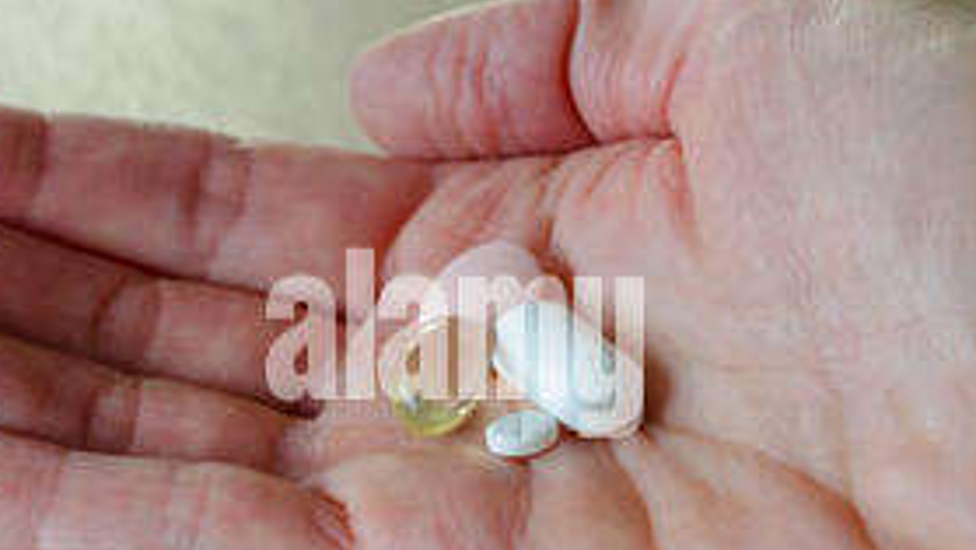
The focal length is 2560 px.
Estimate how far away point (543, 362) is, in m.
0.323
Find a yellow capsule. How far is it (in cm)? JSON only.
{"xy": [439, 376], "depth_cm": 33.0}
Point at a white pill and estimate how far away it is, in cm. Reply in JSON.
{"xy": [568, 369], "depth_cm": 31.9}
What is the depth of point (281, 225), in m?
0.350
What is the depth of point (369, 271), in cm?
35.1
